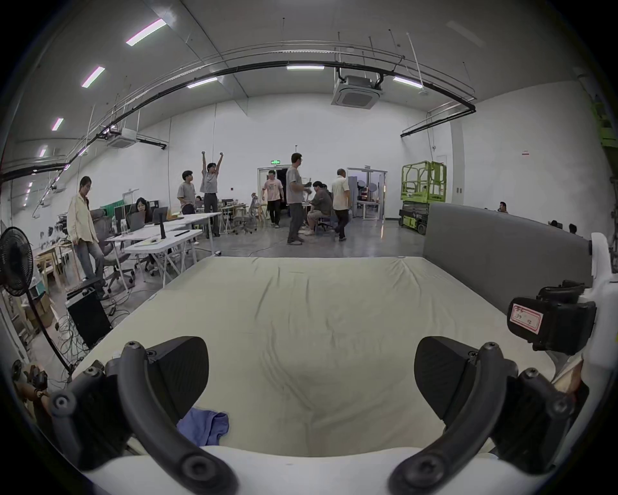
### What's the range from the camera to the point at (268, 309)? Round it.
Maybe 81 cm.

### ok so the point at (349, 245) and the point at (313, 388), which one is further away from the camera in this shot
The point at (349, 245), it's more distant.

### Is the point at (161, 249) less than 40 cm out from the lens? Yes or no?
No.

### Which is the far one, the point at (267, 407) or the point at (208, 196)?
The point at (208, 196) is the farther one.

### What's the z-distance of the point at (428, 141) from the camera? Round it.
I'd estimate 631 cm.

